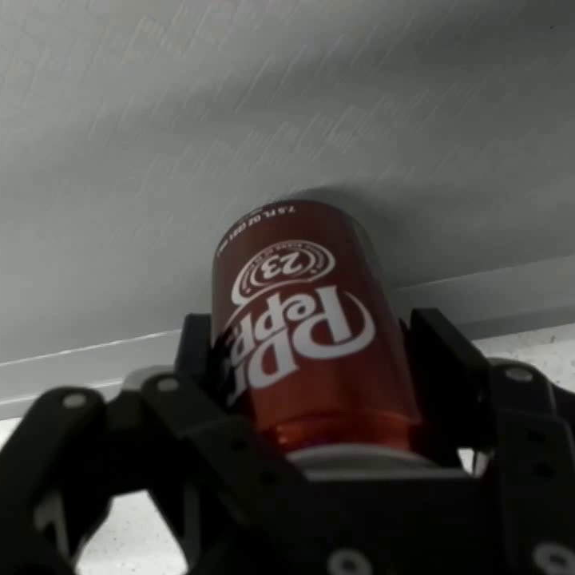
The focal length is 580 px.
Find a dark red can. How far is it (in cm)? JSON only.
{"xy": [307, 330], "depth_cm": 14.1}
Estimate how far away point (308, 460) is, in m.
0.118
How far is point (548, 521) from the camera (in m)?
0.075
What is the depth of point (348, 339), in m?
0.137
